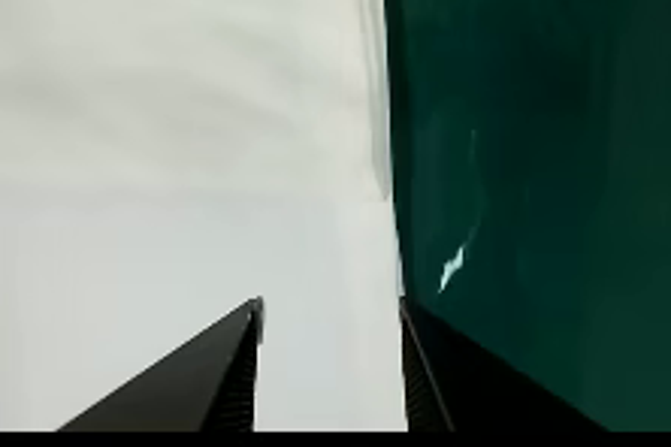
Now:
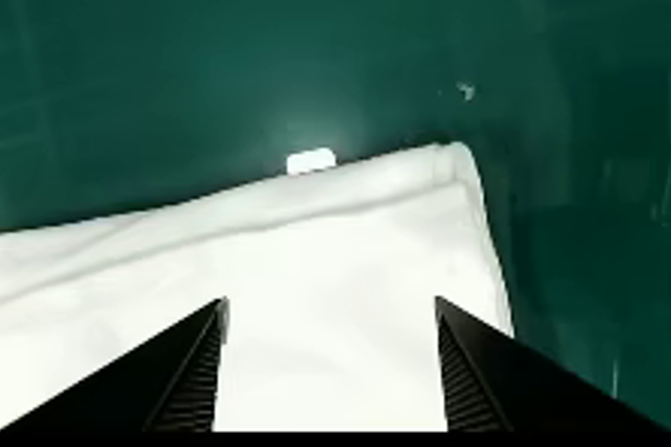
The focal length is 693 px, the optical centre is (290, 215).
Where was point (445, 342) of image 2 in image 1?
on the gripper
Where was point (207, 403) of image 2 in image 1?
on the gripper
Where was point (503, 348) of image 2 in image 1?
on the gripper
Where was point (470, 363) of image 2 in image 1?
on the gripper
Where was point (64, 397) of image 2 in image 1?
on the gripper
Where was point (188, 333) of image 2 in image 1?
on the gripper
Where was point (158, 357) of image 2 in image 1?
on the gripper
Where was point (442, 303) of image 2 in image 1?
on the gripper
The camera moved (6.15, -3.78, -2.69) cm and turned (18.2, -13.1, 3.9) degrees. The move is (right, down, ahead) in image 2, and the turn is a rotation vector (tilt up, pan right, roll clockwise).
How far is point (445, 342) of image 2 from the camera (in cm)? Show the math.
In image 1: it moves with the camera, so can't triangulate
Depth by eye ≈ 15.1 cm
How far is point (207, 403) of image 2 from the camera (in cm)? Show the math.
In image 1: it moves with the camera, so can't triangulate
Depth by eye ≈ 15.2 cm
